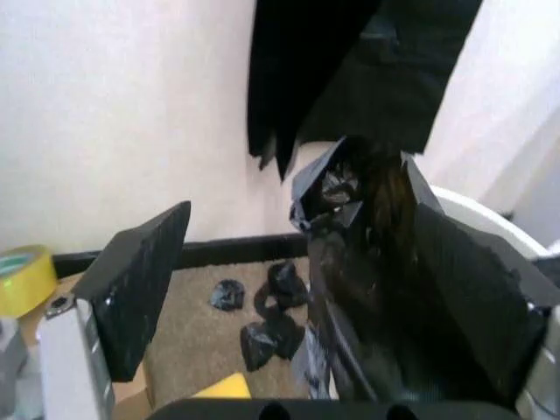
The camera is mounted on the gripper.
> Grasp planning: width of the garbage bag at (228, 293)? Use cm.
5.7
> What's the distance to the garbage bag at (228, 293) from the camera position? Use cm.
53.6
